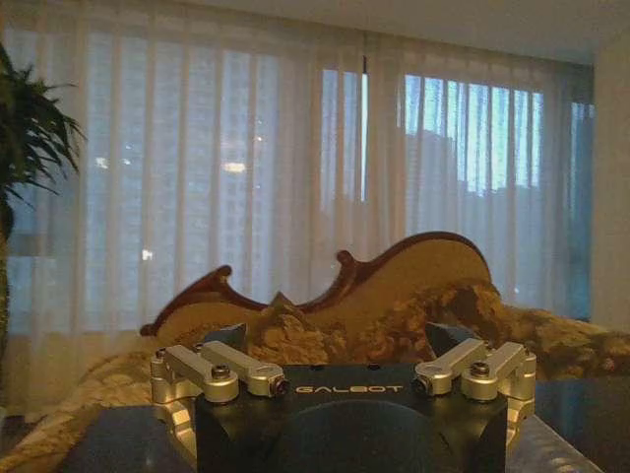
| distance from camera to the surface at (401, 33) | 2322 mm |
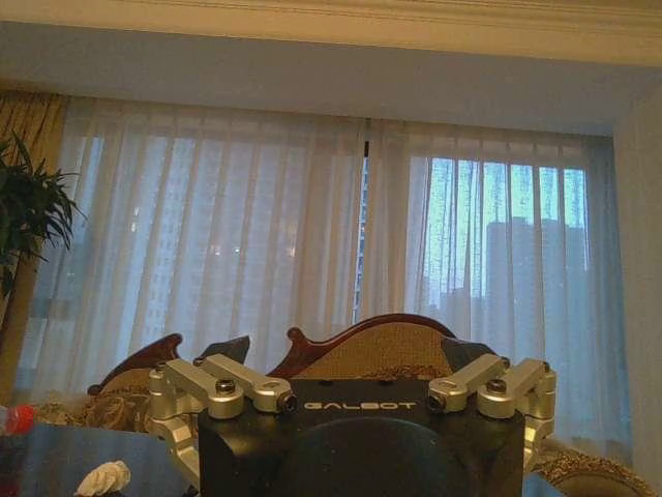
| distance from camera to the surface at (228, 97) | 2401 mm |
